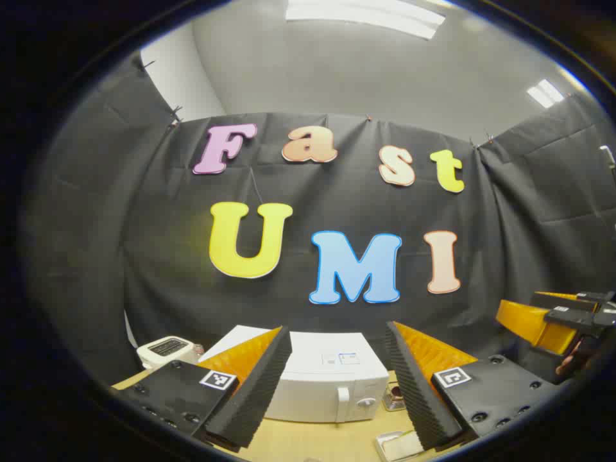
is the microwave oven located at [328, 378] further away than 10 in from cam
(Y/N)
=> Y.
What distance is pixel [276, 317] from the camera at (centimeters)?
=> 71.1 cm.
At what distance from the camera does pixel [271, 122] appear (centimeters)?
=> 96.7 cm.
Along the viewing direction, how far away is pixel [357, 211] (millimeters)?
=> 821 mm.
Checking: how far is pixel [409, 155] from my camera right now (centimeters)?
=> 88.1 cm.
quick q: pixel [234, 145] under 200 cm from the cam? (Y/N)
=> Y.
